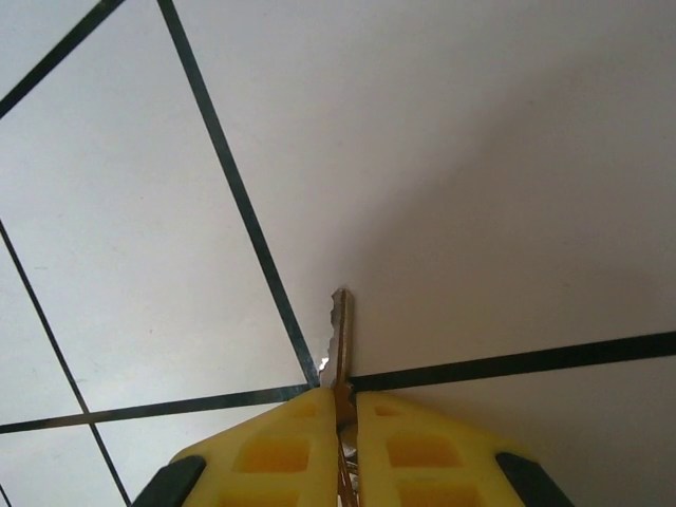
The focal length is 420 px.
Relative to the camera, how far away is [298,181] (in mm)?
85

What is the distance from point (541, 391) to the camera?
75 mm

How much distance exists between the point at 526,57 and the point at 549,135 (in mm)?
12

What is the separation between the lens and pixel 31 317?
5.70 inches

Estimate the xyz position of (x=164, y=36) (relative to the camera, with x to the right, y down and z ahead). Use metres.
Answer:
(-0.038, -0.048, 0.090)

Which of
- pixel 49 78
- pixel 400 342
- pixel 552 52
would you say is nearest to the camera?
pixel 552 52

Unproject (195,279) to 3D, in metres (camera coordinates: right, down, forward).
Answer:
(-0.036, 0.005, 0.105)

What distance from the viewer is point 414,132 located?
0.239ft

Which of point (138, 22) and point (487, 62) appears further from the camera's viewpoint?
point (138, 22)

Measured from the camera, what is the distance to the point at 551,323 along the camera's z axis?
0.234 feet

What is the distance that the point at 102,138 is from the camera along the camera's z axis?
0.348 feet

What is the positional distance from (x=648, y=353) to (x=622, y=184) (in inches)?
1.09

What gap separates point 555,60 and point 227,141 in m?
0.063

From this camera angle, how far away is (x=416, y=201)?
0.249ft

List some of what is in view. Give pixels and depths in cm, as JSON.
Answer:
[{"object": "key", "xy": [341, 329], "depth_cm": 8.9}, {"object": "worktop", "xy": [474, 158], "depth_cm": 7.0}]

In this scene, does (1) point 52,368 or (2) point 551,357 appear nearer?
(2) point 551,357

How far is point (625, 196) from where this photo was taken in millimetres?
62

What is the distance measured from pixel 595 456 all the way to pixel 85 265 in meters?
0.135
